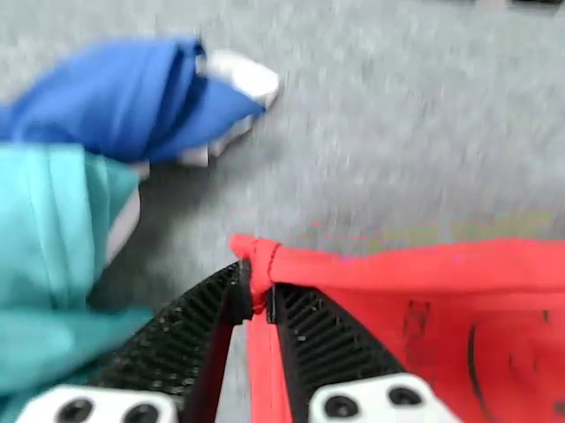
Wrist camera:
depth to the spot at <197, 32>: 26.9 cm.
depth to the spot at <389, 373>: 8.2 cm.
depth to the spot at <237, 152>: 24.5 cm.
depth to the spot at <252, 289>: 12.4 cm.
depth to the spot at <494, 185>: 23.6 cm.
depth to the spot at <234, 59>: 25.8 cm.
